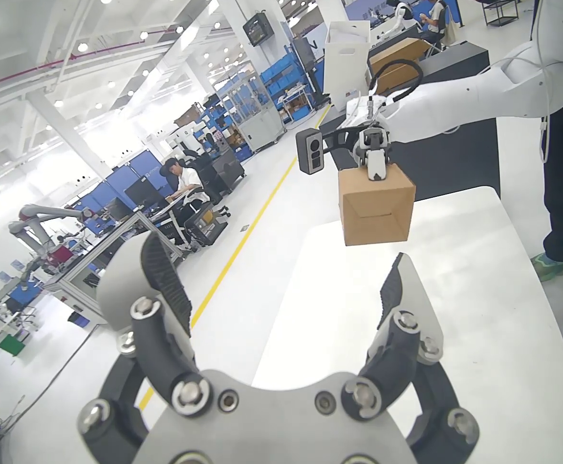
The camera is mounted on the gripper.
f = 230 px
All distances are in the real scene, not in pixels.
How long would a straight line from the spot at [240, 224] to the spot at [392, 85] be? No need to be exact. 2.5 metres
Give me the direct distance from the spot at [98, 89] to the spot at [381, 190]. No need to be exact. 9.0 metres
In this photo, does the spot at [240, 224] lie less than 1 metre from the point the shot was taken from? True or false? false
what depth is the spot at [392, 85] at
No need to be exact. 1.1 metres
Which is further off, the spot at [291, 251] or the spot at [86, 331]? the spot at [86, 331]
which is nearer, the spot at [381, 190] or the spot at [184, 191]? the spot at [381, 190]
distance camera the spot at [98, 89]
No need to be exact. 6.2 metres
